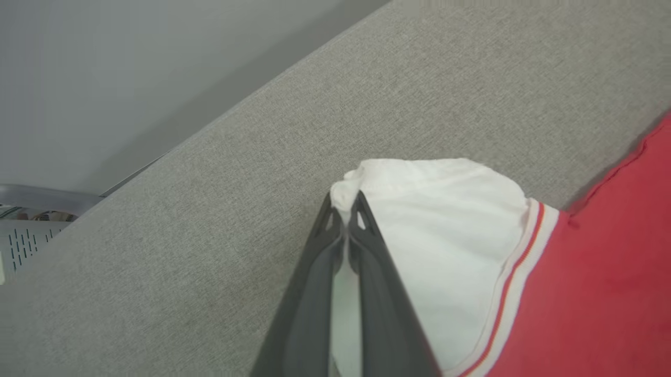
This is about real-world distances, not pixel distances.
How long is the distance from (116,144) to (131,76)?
0.148m

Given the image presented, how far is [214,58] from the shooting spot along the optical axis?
0.360 meters

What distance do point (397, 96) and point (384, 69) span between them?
0.090 feet

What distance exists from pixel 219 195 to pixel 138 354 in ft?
0.385

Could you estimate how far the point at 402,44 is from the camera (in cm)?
20.4

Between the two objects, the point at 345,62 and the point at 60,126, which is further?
the point at 60,126

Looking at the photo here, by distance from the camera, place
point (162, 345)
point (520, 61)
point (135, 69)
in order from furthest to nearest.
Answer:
point (135, 69) > point (520, 61) > point (162, 345)

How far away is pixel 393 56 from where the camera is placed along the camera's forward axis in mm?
201

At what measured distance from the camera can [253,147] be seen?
0.630ft

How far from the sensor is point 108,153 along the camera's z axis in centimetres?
40.9

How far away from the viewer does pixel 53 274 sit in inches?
7.41

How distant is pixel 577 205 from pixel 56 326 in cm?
37.1

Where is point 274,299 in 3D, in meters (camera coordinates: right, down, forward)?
(-0.038, 0.075, 0.160)

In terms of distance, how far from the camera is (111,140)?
1.284ft

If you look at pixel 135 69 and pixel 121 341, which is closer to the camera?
pixel 121 341

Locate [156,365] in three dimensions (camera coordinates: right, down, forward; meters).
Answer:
(-0.116, 0.121, 0.159)

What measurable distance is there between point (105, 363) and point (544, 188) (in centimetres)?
31.4

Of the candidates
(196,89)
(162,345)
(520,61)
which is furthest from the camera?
(196,89)

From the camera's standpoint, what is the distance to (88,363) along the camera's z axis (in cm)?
16.4

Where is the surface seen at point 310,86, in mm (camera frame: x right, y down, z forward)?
(-20, -75, 205)

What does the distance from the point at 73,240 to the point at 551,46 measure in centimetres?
40.3

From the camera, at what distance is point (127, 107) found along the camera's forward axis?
0.355m
